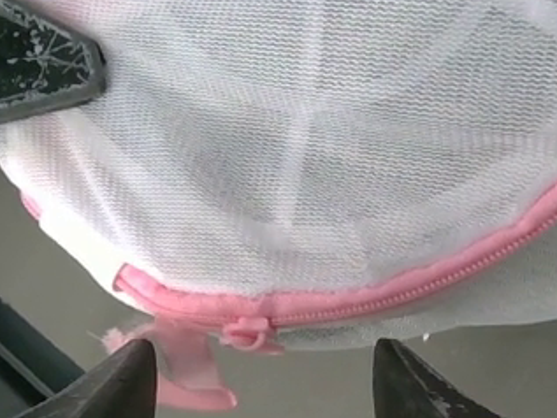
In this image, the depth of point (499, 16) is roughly 12.1 cm.
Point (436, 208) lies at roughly 12.7 cm from the camera.
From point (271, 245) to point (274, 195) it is 1.0 cm.
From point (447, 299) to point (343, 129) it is 3.8 cm.
